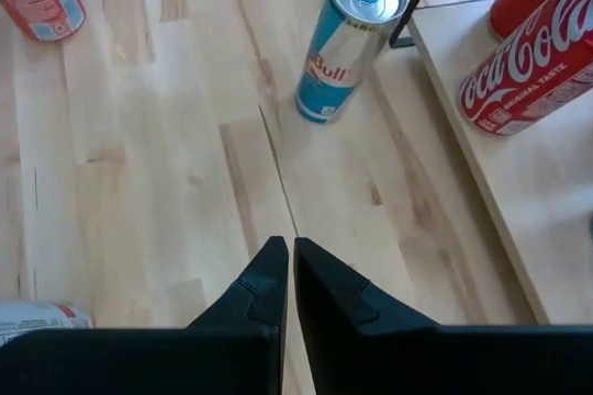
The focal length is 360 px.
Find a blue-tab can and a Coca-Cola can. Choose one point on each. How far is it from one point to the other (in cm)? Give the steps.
Blue-tab can: at (357, 23), depth: about 22.7 cm
Coca-Cola can: at (555, 59), depth: about 22.5 cm
Difference in the image plane: about 12.8 cm
Depth difference = 22.7 - 22.5 = 0.2 cm
Distance = sqrt(difference in the image plane^2 + depth difference^2) = sqrt(12.8^2 + 0.2^2) = 12.8 cm
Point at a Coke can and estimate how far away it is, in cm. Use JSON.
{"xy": [49, 20], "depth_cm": 32.1}
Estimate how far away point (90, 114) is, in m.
0.331
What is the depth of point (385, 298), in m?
0.068
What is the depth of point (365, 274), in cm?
31.0
